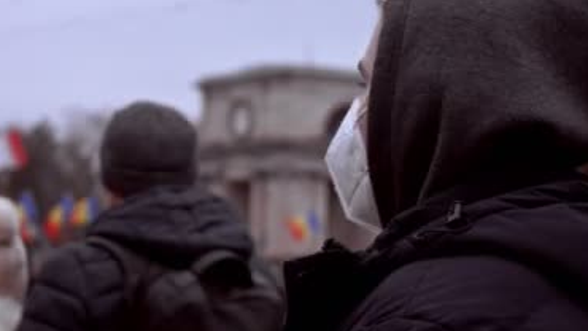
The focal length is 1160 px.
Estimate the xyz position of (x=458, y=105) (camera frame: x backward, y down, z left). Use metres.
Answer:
(-1.58, -0.08, -0.22)

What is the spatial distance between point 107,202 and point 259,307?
71cm

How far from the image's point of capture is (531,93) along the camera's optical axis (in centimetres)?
158

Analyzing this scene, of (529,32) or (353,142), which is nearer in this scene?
(529,32)

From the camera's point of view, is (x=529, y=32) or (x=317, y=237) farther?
(x=317, y=237)

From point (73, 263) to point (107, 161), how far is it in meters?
0.62

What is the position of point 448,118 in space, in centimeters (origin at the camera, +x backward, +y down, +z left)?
(-158, -6, -21)

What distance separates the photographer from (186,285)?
3.10 metres

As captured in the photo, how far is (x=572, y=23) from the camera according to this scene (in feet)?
5.36

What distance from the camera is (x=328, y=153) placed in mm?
2059

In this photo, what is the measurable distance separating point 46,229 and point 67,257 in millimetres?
24808

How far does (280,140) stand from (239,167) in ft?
13.0

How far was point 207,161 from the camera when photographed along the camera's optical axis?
63922 mm

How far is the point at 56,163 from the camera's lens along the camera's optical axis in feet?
183

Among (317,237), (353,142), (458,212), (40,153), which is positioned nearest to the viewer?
(458,212)

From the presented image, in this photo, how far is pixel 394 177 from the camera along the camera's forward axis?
1.70m

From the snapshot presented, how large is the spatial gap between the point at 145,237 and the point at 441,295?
1.82 meters

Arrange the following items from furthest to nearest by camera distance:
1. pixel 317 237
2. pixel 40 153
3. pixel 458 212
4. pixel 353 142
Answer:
pixel 40 153
pixel 317 237
pixel 353 142
pixel 458 212

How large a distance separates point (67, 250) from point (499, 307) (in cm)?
183

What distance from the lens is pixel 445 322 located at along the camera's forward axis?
4.62ft

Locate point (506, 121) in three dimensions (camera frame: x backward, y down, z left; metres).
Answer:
(-1.56, -0.06, -0.28)

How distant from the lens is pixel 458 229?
1.53 m
